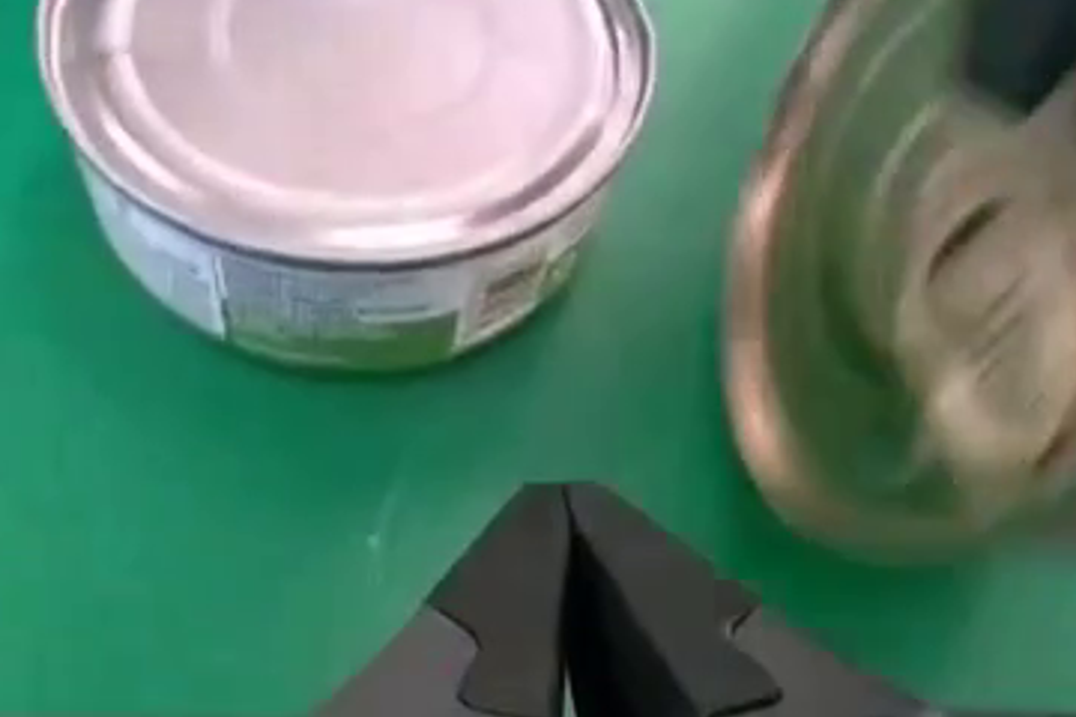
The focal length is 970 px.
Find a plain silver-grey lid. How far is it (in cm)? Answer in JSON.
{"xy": [342, 85], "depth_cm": 13.0}
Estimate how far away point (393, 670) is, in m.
0.064
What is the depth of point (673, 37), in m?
0.187
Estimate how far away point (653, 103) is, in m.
0.177
